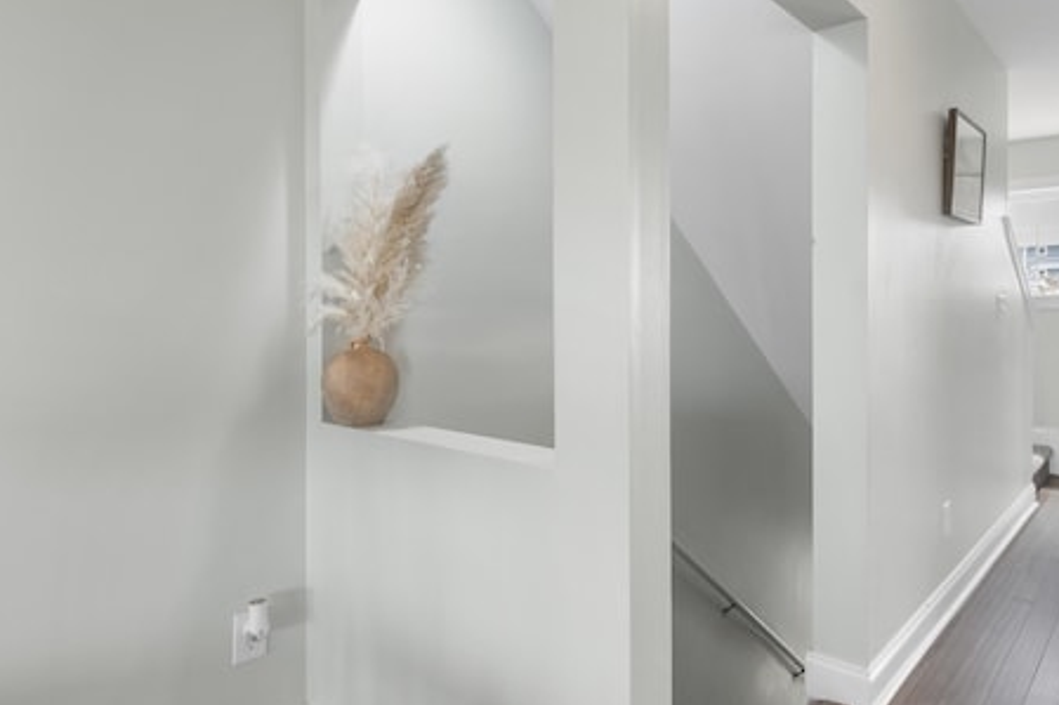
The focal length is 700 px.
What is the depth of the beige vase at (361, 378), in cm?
172.9
